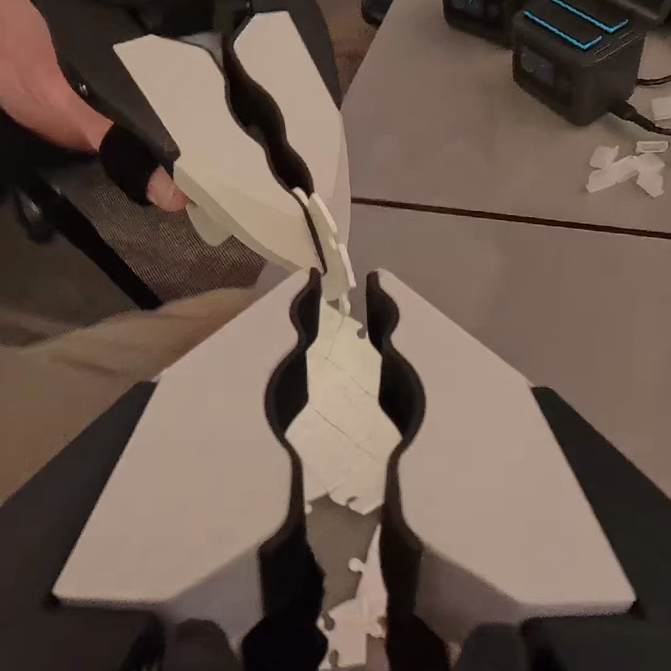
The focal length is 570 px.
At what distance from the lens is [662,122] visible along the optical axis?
1.167 feet

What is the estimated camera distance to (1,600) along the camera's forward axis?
64 millimetres

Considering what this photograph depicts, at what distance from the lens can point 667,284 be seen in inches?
11.47

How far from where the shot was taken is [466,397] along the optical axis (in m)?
0.092

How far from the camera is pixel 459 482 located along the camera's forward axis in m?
0.078

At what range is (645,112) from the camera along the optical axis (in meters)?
0.363
